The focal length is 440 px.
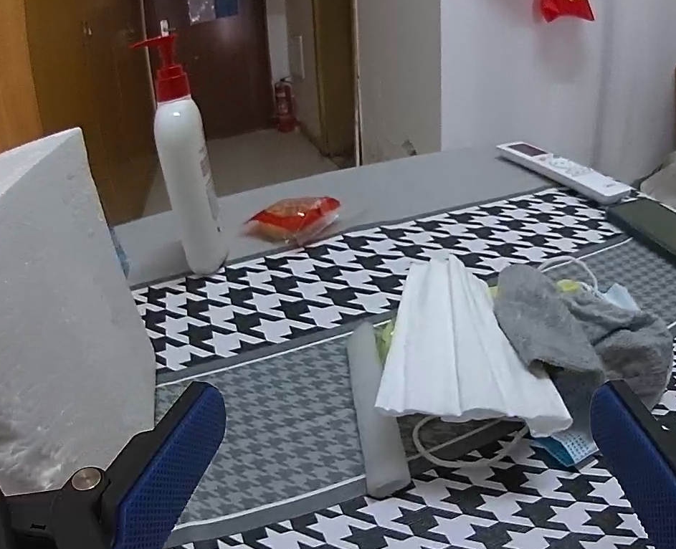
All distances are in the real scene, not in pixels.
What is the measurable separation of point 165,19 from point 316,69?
158.5 cm

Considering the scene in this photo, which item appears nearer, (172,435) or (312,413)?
(172,435)

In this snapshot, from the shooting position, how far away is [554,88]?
4.538 ft

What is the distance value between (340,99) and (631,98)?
1754 millimetres

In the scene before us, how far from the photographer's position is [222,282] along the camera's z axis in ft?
1.181

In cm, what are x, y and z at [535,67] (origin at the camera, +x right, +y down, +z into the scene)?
(67.7, -73.5, 132.2)

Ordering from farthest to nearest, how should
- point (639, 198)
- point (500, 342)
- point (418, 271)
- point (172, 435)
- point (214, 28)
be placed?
point (214, 28) → point (639, 198) → point (418, 271) → point (500, 342) → point (172, 435)

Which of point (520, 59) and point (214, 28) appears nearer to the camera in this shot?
point (520, 59)

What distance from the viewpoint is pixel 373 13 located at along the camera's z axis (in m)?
1.628

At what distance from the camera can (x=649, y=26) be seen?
133.9cm

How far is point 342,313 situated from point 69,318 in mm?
190

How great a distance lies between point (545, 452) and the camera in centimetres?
19.2

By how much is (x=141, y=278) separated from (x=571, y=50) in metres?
1.626

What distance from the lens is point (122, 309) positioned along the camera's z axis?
23.4cm

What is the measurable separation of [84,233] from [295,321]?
159 millimetres

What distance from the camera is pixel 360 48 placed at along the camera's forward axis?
186.2cm

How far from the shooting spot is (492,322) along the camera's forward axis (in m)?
0.215

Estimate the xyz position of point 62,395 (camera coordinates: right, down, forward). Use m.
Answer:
(-0.104, 0.045, 0.137)

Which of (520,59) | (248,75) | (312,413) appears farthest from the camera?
(248,75)

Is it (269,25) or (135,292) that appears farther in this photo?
(269,25)

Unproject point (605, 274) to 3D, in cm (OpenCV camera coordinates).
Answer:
(21.2, 0.2, 30.6)

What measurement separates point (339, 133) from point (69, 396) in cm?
282.2

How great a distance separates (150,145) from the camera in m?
3.035
